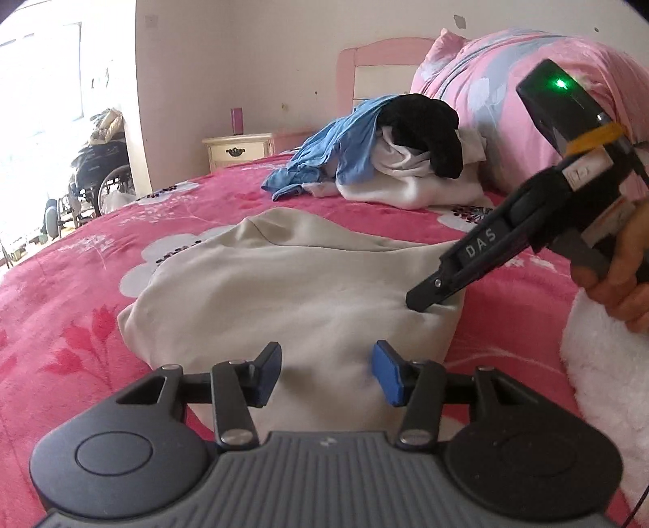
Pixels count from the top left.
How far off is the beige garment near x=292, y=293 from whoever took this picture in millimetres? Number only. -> 217
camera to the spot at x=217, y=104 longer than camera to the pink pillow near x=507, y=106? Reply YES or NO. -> YES
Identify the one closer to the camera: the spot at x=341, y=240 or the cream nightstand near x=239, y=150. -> spot at x=341, y=240
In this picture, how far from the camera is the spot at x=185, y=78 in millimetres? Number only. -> 1407
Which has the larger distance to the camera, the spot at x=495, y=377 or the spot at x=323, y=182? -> spot at x=323, y=182
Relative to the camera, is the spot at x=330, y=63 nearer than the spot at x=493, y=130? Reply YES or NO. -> NO
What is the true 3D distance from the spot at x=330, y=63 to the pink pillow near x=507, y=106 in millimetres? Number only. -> 1285
